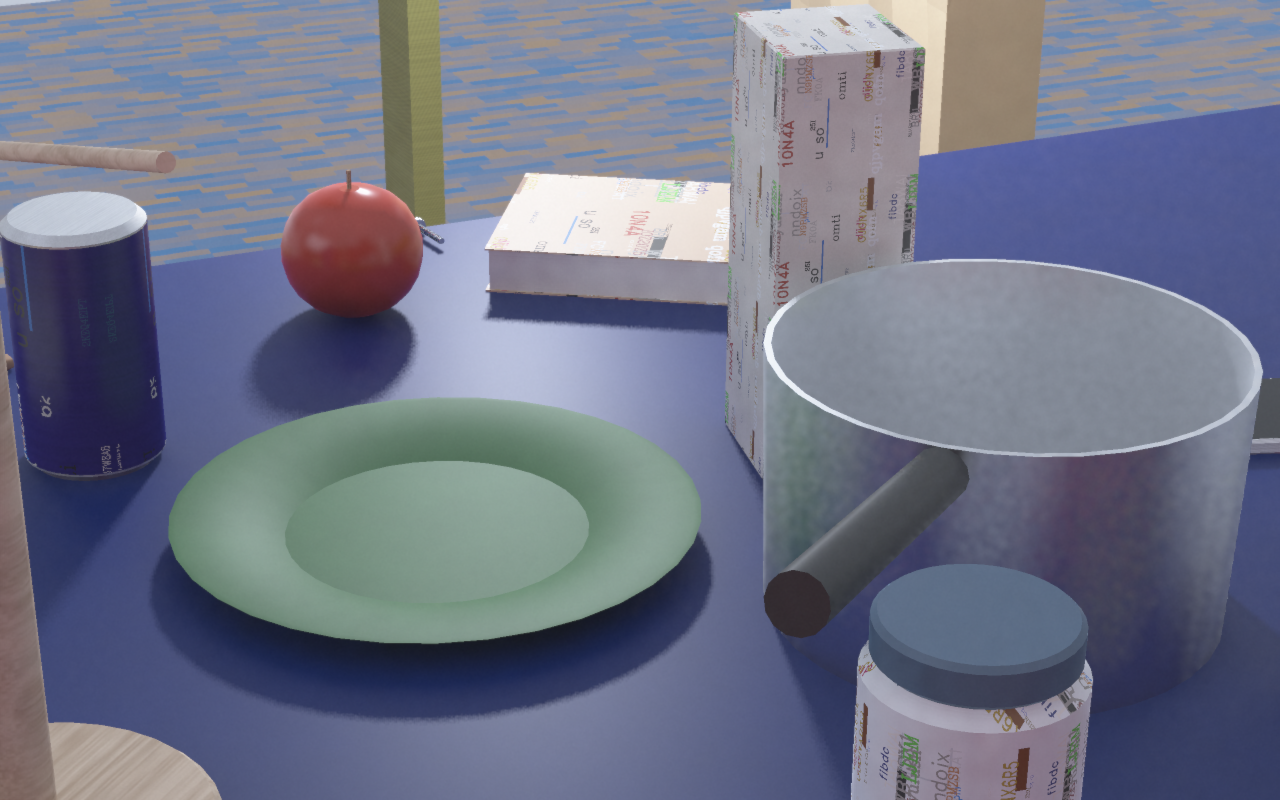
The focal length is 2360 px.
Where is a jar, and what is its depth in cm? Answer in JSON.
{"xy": [972, 689], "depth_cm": 68.8}
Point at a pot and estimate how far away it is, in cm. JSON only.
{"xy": [1010, 510], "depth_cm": 87.9}
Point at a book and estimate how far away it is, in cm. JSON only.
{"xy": [613, 239], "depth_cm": 131.8}
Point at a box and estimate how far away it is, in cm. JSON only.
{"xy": [813, 172], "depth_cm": 103.5}
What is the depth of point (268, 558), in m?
1.017
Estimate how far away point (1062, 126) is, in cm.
460.8
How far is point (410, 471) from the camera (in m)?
1.102
